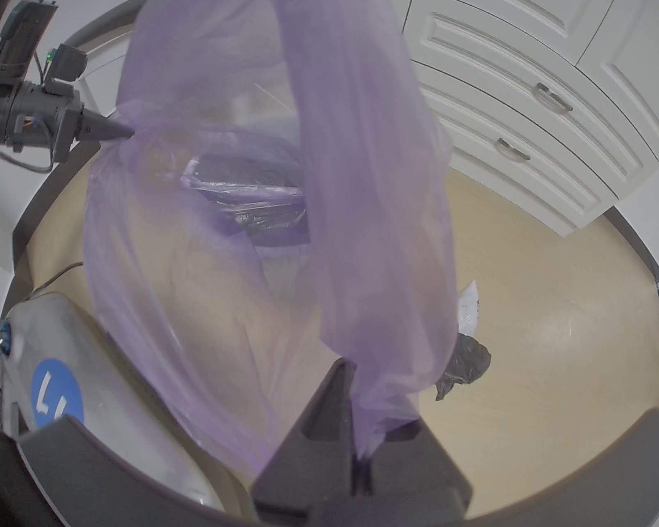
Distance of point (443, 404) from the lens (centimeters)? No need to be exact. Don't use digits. Thirty-two centimetres
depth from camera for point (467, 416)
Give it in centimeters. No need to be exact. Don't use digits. Thirty-one centimetres
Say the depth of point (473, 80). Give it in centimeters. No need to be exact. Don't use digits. Thirty-three centimetres
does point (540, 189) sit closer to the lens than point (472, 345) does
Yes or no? No
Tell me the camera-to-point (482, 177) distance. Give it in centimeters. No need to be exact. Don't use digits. Fifty-four centimetres
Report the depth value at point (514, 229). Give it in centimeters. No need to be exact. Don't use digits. Fifty centimetres
